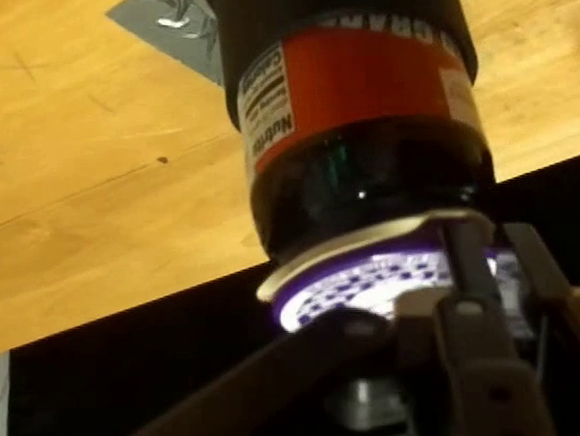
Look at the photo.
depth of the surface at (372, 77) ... 20.3 centimeters
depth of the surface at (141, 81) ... 33.7 centimeters
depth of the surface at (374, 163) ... 19.3 centimeters
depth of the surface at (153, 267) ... 53.0 centimeters
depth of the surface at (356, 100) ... 20.0 centimeters
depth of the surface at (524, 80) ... 37.5 centimeters
